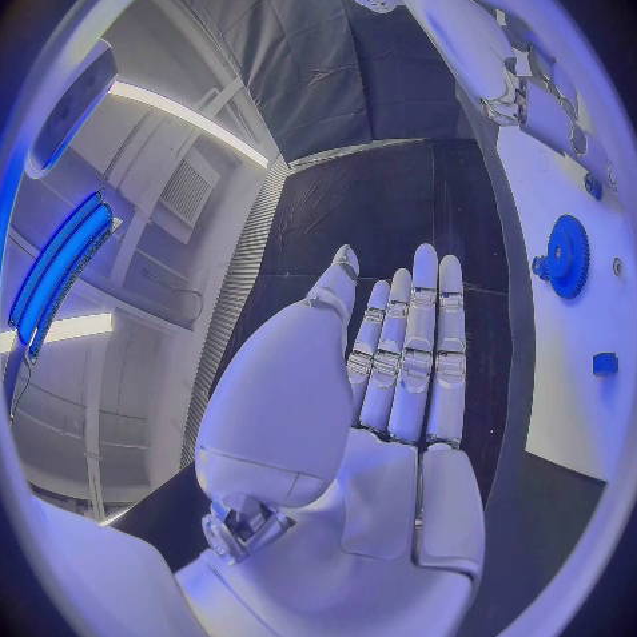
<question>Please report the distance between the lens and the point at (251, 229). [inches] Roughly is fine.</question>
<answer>58 inches</answer>
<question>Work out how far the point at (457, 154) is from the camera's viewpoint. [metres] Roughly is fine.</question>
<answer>0.69 metres</answer>
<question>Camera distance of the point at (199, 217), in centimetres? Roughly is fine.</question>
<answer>158 centimetres</answer>
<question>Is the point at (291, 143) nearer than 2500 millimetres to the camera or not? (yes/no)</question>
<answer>yes</answer>
